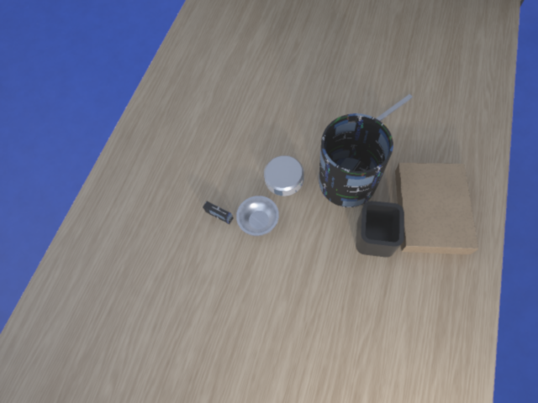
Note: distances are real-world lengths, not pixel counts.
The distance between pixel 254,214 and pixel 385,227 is 26.8 cm.
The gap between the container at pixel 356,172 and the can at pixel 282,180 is 3.2 cm.
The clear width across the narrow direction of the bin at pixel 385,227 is 6.0 cm.
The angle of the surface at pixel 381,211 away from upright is 0 deg.
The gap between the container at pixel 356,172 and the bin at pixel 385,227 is 2.1 cm.
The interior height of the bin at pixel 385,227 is 6.5 cm.
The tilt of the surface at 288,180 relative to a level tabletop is 0 deg.
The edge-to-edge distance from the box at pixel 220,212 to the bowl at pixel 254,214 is 1.1 cm.
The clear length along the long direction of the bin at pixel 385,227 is 6.9 cm.
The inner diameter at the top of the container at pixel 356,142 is 11.7 cm.
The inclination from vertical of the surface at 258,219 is 90 deg.
